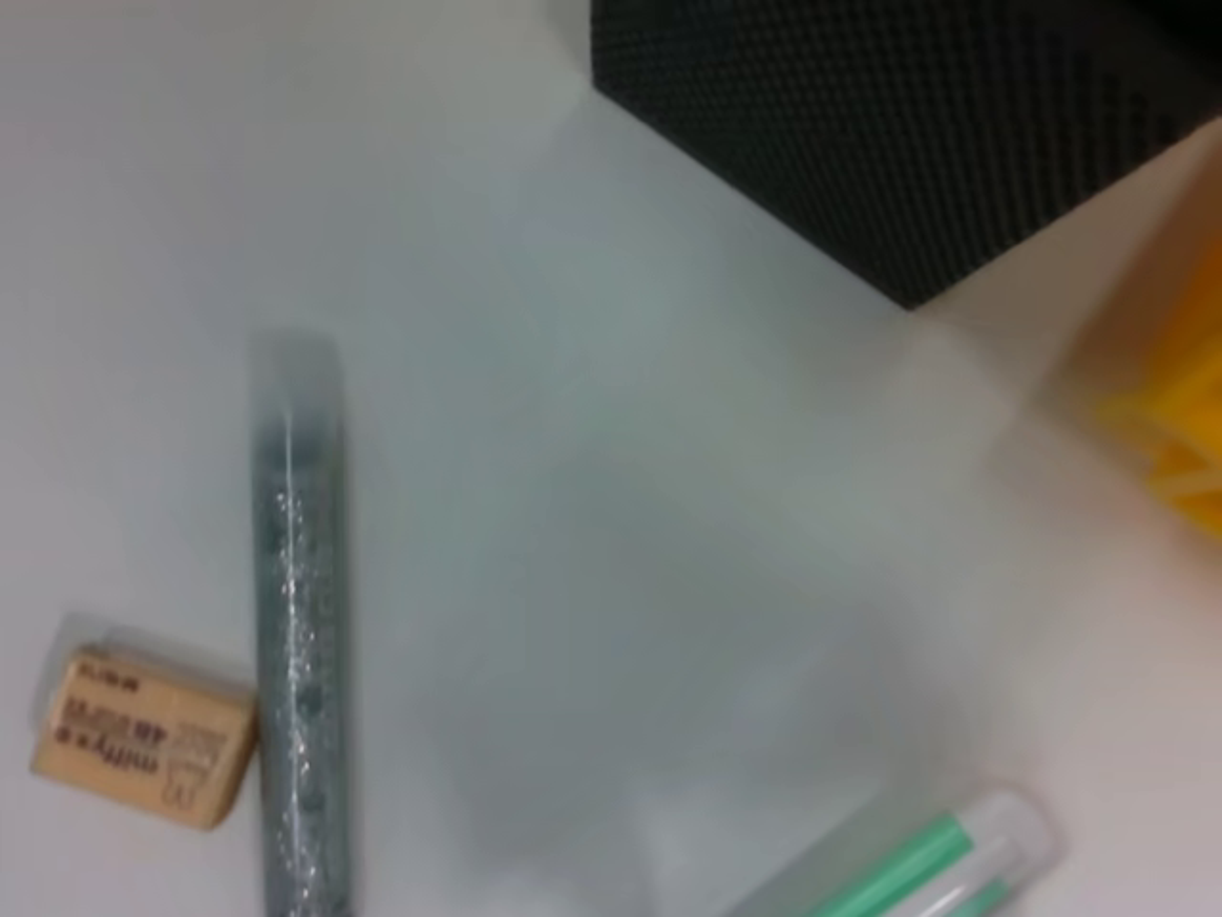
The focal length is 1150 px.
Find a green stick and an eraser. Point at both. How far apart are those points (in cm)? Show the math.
Green stick: pixel (900, 868), depth ≈ 19.5 cm
Eraser: pixel (142, 736), depth ≈ 19.2 cm
Difference across the image ≈ 12.7 cm
Depth difference = 19.5 - 19.2 = 0.3 cm
Distance = sqrt(difference across the image^2 + depth difference^2) = sqrt(12.7^2 + 0.3^2) = 12.7 cm
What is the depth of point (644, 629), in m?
0.204
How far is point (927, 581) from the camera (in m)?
0.204
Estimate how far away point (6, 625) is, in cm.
20.3
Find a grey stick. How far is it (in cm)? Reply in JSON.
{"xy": [302, 629], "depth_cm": 19.4}
